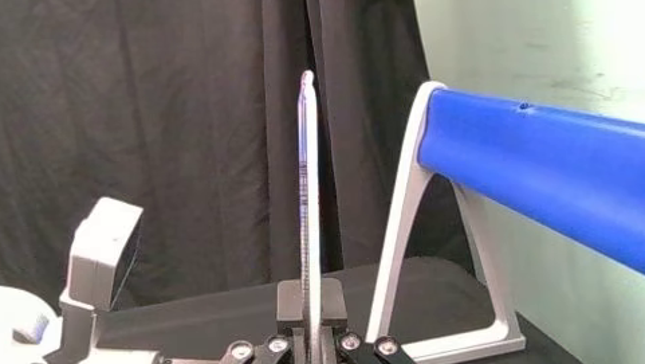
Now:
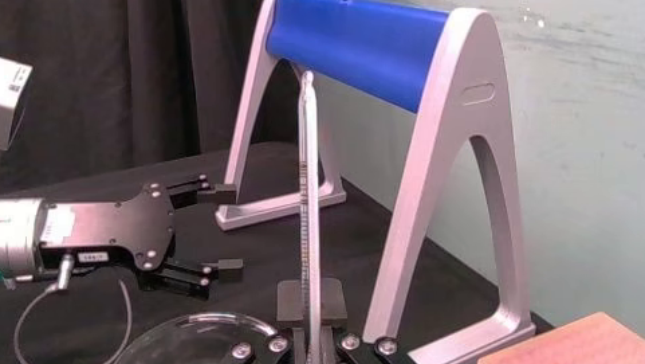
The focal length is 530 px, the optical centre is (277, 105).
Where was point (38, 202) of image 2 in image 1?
[152, 355]
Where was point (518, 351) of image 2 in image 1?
out of view
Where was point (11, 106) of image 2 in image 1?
[112, 262]
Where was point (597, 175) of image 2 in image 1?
out of view
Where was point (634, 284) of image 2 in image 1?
out of view
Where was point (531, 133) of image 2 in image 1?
out of view
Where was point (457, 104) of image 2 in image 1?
out of view
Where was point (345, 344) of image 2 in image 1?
on the gripper
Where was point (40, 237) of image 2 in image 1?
out of view
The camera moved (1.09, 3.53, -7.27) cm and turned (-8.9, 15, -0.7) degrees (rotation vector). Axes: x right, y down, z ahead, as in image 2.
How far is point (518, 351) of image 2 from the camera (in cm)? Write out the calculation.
Match in image 1: out of view, so can't triangulate
Depth by eye ≈ 34.8 cm
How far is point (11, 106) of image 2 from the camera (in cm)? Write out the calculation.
Match in image 1: (112, 262)
Lens distortion: small
With the camera's turn undone = (112, 262) rotated by (8.9, -15, 0.7) degrees = (-50, 186)
Shift in y = 186 - 106 = 80 px
Pixels from centre = 186 - 105 = 81 px
Depth = (focal length * move down - pixels from centre * move ahead) / shift = (530 * 3.53 - 81 * (-7.27)) / 80 = (1870.9 - (-588.87)) / 80 = 2459.77 / 80 = 30.7 cm
